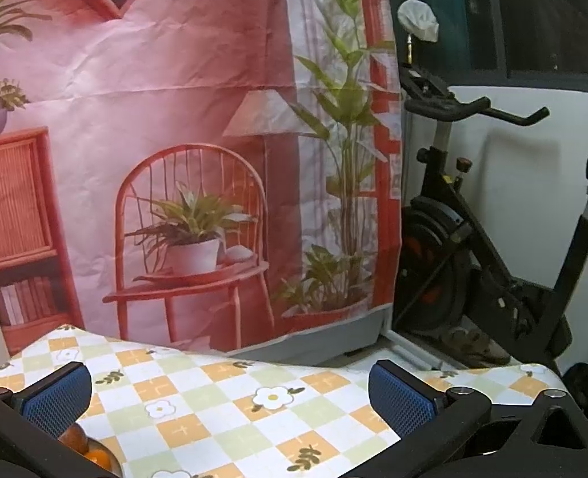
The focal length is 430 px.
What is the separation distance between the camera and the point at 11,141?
0.771 m

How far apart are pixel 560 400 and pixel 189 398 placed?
55.1 cm

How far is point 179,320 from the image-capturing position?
42.86 inches

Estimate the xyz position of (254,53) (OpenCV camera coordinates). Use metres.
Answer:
(-0.091, -0.485, 1.037)

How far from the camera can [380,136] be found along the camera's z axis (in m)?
1.310

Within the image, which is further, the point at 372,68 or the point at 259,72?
the point at 372,68

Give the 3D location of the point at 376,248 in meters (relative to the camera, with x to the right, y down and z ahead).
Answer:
(0.274, 0.029, 1.392)

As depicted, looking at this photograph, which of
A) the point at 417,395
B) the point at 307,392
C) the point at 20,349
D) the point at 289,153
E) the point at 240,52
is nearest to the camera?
the point at 417,395

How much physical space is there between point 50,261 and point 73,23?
1.854 ft

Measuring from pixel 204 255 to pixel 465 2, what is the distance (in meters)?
1.563

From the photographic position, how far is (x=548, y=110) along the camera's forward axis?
3.756 ft

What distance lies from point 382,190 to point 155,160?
0.728m

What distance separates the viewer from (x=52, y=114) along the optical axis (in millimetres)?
811

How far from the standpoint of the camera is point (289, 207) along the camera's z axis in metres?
1.196

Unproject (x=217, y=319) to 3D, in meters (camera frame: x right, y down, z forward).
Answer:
(-0.209, 0.221, 1.145)

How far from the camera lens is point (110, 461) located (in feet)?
1.276

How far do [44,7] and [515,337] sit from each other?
155.3 centimetres

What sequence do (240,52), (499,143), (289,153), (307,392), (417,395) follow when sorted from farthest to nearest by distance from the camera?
(499,143), (289,153), (240,52), (307,392), (417,395)

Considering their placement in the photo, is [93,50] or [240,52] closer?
[93,50]

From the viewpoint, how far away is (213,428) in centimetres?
49.1

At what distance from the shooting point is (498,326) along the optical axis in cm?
125.2

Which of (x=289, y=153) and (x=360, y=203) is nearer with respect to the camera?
(x=289, y=153)

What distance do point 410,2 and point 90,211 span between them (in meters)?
1.577
